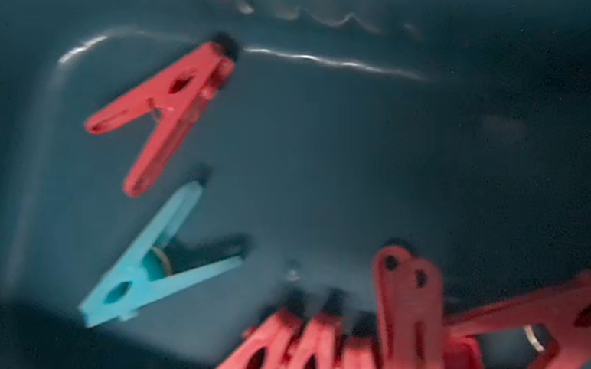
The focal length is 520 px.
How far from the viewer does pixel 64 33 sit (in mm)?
186

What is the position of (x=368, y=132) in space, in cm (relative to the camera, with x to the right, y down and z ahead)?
(2.4, -1.7, 16.8)

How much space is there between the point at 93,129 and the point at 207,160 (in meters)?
0.05

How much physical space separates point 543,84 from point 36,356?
0.20 m

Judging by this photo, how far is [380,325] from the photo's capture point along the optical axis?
158mm

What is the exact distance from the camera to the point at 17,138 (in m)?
0.19

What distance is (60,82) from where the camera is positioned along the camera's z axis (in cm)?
19.5

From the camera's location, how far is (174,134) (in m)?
0.18

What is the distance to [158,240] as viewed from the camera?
0.18m

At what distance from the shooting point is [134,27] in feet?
0.62

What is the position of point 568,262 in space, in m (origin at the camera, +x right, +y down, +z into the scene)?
(0.079, 0.020, 0.155)

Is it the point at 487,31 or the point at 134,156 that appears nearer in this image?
the point at 487,31

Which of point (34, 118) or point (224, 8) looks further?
point (34, 118)

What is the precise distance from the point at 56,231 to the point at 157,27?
8.0cm

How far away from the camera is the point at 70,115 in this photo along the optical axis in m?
0.19

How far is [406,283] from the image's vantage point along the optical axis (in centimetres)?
15.7

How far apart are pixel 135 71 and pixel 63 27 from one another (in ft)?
0.10

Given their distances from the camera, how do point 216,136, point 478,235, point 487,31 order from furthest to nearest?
point 216,136, point 478,235, point 487,31

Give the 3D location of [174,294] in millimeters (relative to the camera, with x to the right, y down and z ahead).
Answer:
(-42, 34, 185)

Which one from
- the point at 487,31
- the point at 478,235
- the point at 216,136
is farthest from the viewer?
the point at 216,136

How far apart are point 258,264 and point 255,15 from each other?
7.7 centimetres

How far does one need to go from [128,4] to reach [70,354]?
0.391 ft

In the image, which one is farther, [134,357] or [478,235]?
[134,357]
